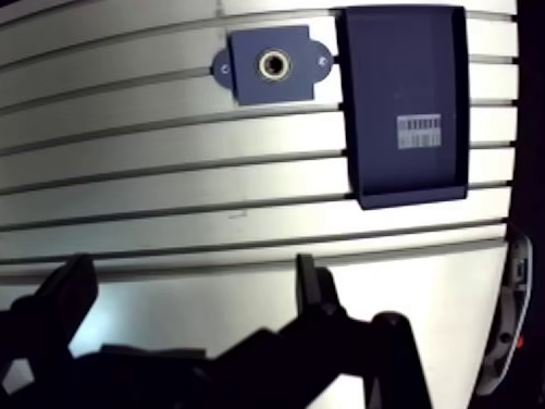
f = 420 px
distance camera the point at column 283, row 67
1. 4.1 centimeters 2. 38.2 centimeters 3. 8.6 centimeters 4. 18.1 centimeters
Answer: 2
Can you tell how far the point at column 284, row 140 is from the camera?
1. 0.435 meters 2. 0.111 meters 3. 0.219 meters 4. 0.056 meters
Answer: 1
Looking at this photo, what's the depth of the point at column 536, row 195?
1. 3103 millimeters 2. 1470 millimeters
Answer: 2
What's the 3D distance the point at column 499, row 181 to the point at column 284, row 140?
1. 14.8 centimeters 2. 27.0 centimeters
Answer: 2
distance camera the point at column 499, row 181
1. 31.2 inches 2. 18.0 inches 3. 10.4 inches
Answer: 2
